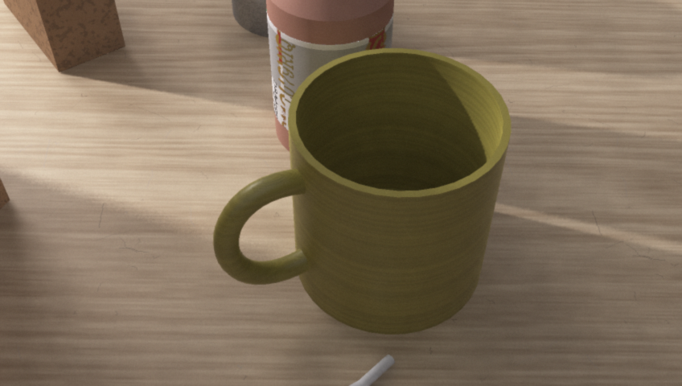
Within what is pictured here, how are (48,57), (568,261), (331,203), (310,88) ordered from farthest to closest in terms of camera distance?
1. (48,57)
2. (568,261)
3. (310,88)
4. (331,203)

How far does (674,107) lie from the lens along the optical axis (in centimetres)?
43.7

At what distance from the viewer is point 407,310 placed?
1.063ft

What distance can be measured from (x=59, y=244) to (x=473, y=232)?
0.192 m

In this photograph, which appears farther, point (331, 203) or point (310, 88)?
point (310, 88)

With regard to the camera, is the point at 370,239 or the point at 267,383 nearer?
the point at 370,239

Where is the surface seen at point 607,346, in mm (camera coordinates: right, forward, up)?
(111, 333, -64)

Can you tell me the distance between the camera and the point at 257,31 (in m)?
0.478

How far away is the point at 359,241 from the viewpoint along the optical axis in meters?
0.296

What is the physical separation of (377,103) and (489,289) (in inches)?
3.77

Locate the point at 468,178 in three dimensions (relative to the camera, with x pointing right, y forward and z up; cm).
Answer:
(4.5, 28.0, 0.5)

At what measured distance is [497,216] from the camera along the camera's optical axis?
15.04 inches

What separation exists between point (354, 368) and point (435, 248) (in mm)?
65

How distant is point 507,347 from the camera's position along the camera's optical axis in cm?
33.2

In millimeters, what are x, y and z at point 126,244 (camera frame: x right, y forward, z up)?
(-99, 369, -24)

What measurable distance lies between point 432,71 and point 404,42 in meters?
0.149

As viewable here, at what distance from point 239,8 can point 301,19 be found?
0.144m

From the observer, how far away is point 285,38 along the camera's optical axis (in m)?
0.358

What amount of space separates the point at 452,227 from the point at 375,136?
0.277 feet

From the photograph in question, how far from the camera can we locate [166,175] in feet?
1.311

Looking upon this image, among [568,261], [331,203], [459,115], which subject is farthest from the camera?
[568,261]

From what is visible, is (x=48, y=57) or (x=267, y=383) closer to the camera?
(x=267, y=383)

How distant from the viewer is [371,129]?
359 millimetres
